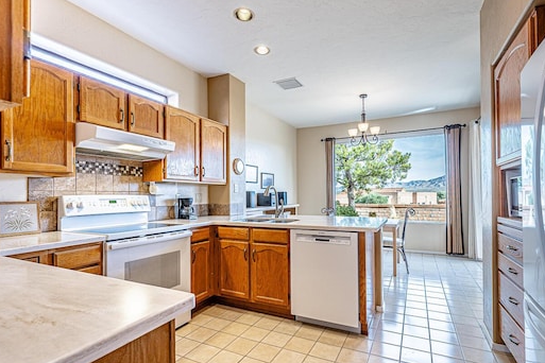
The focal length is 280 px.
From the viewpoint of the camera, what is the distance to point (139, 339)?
66 cm

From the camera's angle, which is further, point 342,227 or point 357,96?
point 357,96

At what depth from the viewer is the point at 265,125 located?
5.29 metres

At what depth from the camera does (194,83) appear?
3590mm

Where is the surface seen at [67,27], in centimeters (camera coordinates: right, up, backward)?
(-161, 122, -237)

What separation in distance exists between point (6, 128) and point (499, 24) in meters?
3.24

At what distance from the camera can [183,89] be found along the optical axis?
11.2ft

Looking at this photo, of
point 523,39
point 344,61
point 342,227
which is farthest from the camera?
point 344,61

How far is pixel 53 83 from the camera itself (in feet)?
6.74

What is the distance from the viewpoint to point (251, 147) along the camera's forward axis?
484 centimetres

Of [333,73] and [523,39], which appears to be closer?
[523,39]

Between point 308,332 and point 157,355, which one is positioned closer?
point 157,355

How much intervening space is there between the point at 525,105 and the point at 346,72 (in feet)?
8.82

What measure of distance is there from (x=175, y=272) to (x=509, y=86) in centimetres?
280

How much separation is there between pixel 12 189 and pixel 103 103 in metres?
0.87

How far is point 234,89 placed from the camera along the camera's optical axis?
3713 millimetres

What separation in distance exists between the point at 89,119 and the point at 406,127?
5.07 m

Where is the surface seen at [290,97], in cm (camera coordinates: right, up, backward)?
(30, 132, -449)

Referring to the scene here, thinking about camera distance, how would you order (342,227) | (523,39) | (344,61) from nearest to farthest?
(523,39) < (342,227) < (344,61)

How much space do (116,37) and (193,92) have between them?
0.99m

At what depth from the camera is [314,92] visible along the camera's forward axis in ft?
14.0

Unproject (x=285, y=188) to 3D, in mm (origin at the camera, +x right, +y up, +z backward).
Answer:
(284, -151, -5933)

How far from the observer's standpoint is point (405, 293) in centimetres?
310
